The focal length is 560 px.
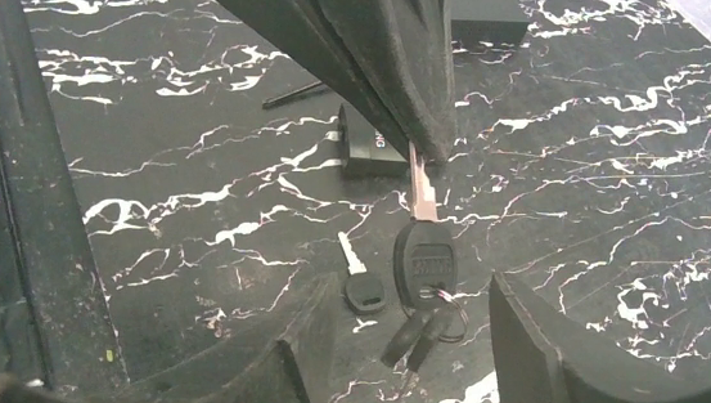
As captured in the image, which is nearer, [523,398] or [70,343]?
[523,398]

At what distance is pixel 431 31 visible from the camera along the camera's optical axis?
15.2 centimetres

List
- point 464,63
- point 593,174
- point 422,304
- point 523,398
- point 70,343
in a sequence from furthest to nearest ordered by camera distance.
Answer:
point 464,63 → point 593,174 → point 70,343 → point 422,304 → point 523,398

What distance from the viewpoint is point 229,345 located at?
0.094 meters

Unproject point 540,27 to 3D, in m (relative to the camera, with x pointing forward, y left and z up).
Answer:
(0.587, -0.202, 0.188)

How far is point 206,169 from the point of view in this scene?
1.319 ft

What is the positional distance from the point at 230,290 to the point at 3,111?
0.210 m

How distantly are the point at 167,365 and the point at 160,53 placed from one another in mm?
260

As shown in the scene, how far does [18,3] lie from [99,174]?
0.192 meters

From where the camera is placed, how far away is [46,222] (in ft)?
1.190

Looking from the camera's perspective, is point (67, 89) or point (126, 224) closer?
point (126, 224)

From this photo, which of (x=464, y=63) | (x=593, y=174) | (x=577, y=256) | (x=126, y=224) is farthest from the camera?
(x=464, y=63)

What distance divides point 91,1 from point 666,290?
1.698 feet

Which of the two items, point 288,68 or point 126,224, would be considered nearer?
point 126,224

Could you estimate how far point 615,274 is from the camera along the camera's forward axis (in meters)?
0.400

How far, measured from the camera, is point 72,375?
1.018 feet

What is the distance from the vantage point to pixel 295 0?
0.445 ft

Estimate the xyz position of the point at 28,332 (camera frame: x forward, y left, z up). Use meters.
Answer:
(0.322, 0.175, -0.071)

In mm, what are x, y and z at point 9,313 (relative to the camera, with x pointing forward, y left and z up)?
(326, 187, -61)

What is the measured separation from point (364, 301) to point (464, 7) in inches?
13.05

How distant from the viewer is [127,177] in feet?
1.275

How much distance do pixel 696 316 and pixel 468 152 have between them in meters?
0.215

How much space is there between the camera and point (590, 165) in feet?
1.538
